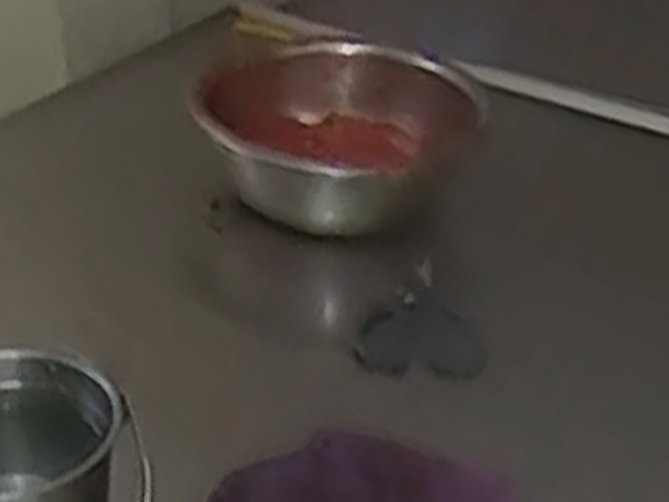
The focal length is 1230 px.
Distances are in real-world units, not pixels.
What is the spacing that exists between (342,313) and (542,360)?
1.786 ft

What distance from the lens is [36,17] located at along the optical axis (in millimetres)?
1790

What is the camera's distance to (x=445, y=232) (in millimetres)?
1317

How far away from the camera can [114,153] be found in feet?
3.910

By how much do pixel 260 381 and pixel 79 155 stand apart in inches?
11.65

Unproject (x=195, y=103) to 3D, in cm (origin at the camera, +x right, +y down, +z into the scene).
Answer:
(-12.3, -13.1, 109.3)

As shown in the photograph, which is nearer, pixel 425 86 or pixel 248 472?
pixel 248 472

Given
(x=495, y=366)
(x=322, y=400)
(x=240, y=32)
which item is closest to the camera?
(x=322, y=400)

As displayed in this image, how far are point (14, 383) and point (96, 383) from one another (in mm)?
53

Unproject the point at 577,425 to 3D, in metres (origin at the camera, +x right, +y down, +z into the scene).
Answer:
(0.348, 0.250, 1.756)

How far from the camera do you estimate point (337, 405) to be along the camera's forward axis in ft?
4.189

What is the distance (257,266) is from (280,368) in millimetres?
126

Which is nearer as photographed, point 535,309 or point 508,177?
point 508,177

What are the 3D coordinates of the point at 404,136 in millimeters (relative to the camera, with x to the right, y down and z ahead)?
(69, -112, 1222)

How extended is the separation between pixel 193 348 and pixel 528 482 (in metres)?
0.749

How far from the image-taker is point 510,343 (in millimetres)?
1602

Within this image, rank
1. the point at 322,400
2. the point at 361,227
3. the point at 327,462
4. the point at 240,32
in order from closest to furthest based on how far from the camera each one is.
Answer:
the point at 327,462 → the point at 361,227 → the point at 322,400 → the point at 240,32

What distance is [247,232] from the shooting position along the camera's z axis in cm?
116.9

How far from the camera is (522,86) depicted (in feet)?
4.534

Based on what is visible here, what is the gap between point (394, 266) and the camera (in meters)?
1.135

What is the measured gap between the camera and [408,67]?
1178 millimetres

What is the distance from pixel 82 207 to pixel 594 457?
37.02 inches

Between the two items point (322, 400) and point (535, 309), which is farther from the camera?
point (535, 309)
